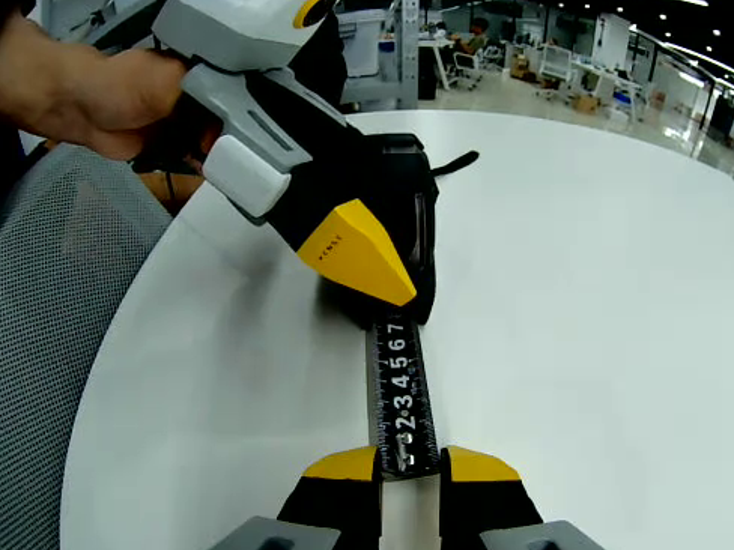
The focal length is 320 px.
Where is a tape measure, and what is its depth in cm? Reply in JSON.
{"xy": [406, 445], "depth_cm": 11.0}
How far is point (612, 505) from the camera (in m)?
0.103
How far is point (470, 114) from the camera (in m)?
0.453
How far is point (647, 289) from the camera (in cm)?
19.8
